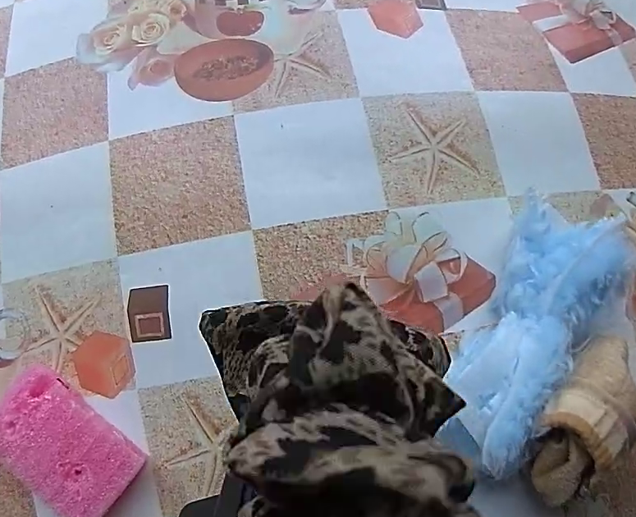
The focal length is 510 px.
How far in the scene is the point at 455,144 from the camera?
25.3cm

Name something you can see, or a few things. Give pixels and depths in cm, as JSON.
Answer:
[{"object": "table", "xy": [170, 161], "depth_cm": 23.8}, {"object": "leopard scrunchie", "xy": [350, 473], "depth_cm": 5.7}, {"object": "beige rolled cloth", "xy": [588, 423], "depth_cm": 16.9}, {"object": "pink sponge", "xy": [63, 448], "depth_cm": 18.4}]

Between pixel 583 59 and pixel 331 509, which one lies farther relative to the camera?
pixel 583 59

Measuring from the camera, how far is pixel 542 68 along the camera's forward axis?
0.890ft

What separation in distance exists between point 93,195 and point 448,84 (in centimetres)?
19.5

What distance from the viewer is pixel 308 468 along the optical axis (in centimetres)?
5.9

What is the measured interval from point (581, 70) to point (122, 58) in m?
0.272

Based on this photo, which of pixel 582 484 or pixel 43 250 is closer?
pixel 582 484

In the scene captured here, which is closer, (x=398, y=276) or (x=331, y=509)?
(x=331, y=509)

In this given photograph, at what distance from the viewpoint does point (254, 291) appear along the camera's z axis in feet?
0.745

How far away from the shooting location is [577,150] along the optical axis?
260 mm

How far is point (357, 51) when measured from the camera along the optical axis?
0.855 ft

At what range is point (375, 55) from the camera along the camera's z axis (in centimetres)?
26.1

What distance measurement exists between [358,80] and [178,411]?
0.618 ft

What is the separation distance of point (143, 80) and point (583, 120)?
25.0 cm

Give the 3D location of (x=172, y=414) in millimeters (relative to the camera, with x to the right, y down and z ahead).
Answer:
(-65, 68, 211)

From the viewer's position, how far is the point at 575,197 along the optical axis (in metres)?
0.253

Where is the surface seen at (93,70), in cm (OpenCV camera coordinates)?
(-12.2, -10.9, 24.7)
